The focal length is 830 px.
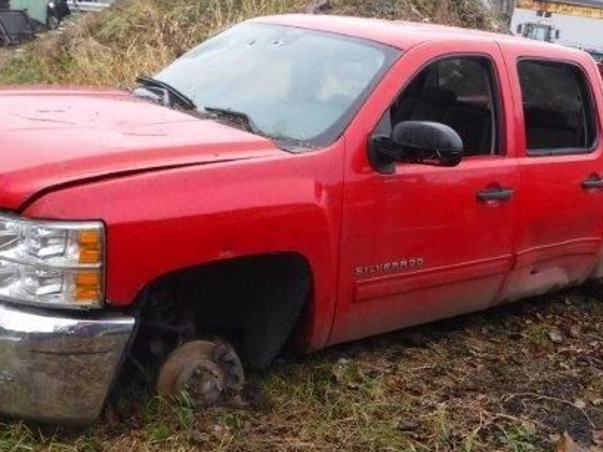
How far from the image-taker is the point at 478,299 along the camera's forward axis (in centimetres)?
444

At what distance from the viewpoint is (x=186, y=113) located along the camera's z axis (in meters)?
3.85

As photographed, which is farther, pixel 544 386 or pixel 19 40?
pixel 19 40

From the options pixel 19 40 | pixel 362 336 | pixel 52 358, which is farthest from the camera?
pixel 19 40

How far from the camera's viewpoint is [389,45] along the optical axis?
3.97m

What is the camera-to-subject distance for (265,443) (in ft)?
10.9

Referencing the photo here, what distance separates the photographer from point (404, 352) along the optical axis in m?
4.41

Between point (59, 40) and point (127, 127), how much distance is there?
11235mm

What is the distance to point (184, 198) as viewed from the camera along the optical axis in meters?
3.00

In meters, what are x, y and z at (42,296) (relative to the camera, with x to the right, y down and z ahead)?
(-0.88, 0.24, 2.83)

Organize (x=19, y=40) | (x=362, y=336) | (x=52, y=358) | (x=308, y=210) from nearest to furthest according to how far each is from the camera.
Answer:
1. (x=52, y=358)
2. (x=308, y=210)
3. (x=362, y=336)
4. (x=19, y=40)

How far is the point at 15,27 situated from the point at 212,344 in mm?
19389

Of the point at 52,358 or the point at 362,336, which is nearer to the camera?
the point at 52,358

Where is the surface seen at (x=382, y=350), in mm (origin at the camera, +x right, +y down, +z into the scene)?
(427, 661, 4391)

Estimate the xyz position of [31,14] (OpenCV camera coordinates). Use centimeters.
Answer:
(-844, -664, 2584)

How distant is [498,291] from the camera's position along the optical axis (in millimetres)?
4531

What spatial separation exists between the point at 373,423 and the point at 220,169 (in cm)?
134

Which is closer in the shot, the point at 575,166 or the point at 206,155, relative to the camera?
the point at 206,155

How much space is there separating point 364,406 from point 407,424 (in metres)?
0.21

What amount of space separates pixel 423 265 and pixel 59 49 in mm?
10939

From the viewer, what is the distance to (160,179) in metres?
2.96

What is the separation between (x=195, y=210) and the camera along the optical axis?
9.89 feet

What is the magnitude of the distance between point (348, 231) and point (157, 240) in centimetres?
93
